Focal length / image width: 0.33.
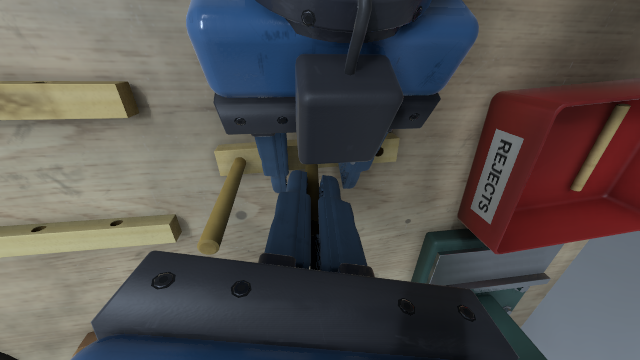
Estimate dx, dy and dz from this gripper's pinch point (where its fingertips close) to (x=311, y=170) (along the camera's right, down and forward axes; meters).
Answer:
(0.000, -0.014, 0.010)

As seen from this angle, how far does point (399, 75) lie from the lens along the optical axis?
0.085 metres

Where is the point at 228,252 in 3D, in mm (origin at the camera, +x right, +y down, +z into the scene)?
(-103, 82, 259)

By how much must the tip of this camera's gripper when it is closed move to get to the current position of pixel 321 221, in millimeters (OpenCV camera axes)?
(7, 11, -48)

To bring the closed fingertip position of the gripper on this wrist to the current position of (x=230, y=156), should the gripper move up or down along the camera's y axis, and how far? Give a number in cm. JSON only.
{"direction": "up", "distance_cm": 2.7}

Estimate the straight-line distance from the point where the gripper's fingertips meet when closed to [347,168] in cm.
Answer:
3.3

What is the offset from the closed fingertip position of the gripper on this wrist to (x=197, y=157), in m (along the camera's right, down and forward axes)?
(-0.101, -0.027, 0.048)

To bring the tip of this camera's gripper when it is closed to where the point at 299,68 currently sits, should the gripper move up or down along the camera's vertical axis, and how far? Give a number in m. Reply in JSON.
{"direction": "up", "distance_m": 0.042}

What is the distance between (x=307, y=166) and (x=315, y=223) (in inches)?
2.66

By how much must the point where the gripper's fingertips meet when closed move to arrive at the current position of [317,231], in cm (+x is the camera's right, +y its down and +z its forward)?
(0.5, 1.8, -3.9)

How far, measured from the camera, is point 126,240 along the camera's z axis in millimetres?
213

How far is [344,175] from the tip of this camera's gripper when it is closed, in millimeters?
41

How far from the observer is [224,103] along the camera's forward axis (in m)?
0.088

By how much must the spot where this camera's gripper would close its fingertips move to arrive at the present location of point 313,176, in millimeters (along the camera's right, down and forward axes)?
(2, -10, 2)

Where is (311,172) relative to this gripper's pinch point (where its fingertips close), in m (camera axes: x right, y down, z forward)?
(0.000, -0.013, 0.007)

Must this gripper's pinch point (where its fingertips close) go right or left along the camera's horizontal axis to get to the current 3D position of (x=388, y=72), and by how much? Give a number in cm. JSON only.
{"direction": "right", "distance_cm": 2.7}

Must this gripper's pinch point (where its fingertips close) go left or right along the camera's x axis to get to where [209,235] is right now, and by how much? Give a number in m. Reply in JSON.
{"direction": "left", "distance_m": 0.046}

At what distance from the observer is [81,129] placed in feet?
0.584
